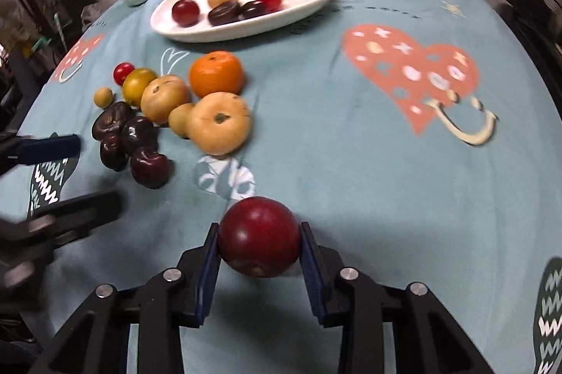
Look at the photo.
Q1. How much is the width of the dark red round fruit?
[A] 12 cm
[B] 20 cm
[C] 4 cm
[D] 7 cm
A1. [C] 4 cm

